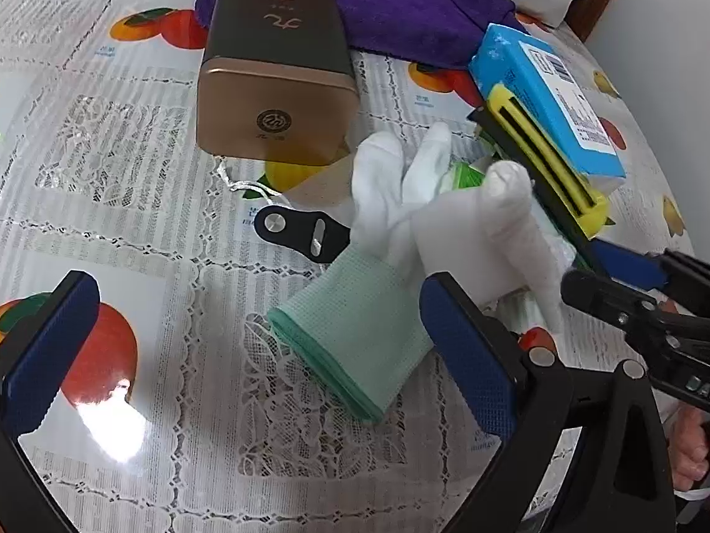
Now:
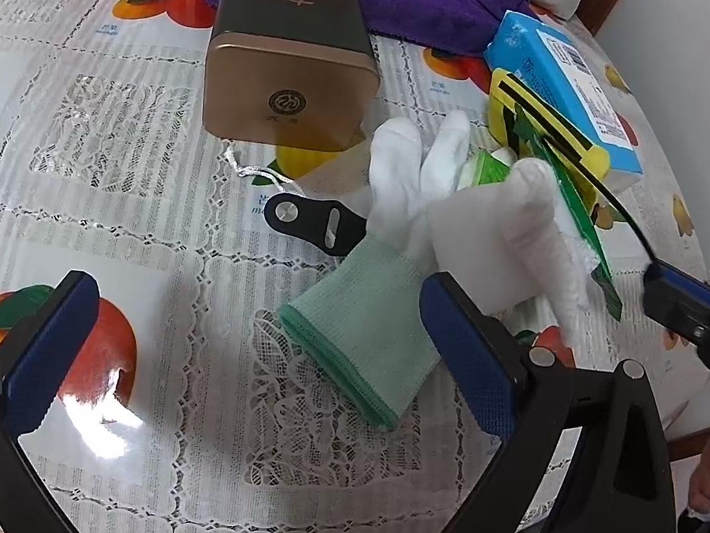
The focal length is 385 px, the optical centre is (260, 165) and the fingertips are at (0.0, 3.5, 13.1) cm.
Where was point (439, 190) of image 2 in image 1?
[420, 200]
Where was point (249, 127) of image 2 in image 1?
[239, 144]
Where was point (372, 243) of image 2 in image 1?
[355, 250]
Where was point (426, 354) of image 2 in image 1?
[410, 353]
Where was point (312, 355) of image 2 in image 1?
[300, 355]
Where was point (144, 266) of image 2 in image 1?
[143, 274]
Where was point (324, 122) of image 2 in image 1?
[309, 139]
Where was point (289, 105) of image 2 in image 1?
[276, 123]
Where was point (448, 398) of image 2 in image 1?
[432, 396]
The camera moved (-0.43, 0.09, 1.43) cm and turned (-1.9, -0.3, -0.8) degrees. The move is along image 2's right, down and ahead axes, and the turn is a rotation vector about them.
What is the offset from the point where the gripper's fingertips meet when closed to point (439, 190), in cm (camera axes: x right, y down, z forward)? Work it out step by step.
In image 1: (420, 200)
Lens distortion: too large to triangulate
Depth by eye ≈ 19.0 cm
Right of the camera ≈ 9.6 cm
Down from the camera ≈ 1.3 cm
Offset = (right, down, depth) − fingertips = (9.6, 1.3, 19.0) − (0.0, 3.5, 13.1) = (9.6, -2.2, 5.9) cm
Would closing now pinch that exact spot? no
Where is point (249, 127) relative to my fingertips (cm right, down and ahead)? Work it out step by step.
In image 1: (239, 144)
Lens distortion: small
With the camera's turn undone = (239, 144) rotated by (1.9, 0.3, 0.8) degrees = (241, 131)
Shift in x = 241 − 249 = -8 px, too small to triangulate
Depth by eye ≈ 19.9 cm
Right of the camera = (x − centre x) × depth ÷ focal length = (249 − 260) × 19.9 ÷ 385 = -0.6 cm
Down from the camera = (y − centre y) × depth ÷ focal length = (127 − 165) × 19.9 ÷ 385 = -2.0 cm
Offset = (right, down, depth) − fingertips = (-0.6, -2.0, 19.9) − (0.0, 3.5, 13.1) = (-0.6, -5.5, 6.8) cm
Would closing now pinch that exact spot? no
